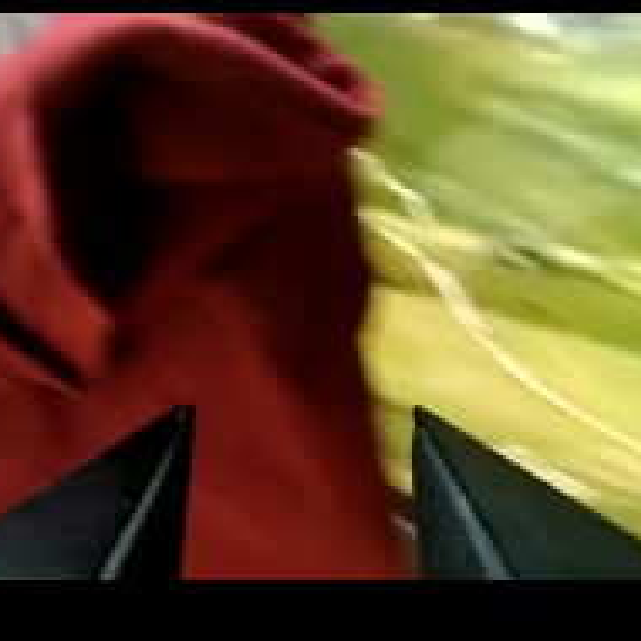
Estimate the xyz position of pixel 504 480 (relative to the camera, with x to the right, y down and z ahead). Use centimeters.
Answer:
(3.0, 2.6, 12.7)

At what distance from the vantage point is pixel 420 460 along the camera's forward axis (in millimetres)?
153

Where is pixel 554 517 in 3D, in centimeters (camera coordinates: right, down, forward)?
(3.4, 2.9, 11.4)

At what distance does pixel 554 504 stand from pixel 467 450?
24mm

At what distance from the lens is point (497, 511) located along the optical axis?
0.117m

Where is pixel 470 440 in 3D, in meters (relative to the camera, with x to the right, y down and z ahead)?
(0.028, 0.022, 0.145)

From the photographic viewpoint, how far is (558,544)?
0.107 m

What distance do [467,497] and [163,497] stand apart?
53mm

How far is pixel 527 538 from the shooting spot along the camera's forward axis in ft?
0.357

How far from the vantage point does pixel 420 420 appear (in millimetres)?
157

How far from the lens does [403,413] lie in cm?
20.0

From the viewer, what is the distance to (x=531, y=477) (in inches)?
5.08

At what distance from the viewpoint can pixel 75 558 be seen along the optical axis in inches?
3.87

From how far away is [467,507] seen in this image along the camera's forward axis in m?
0.127
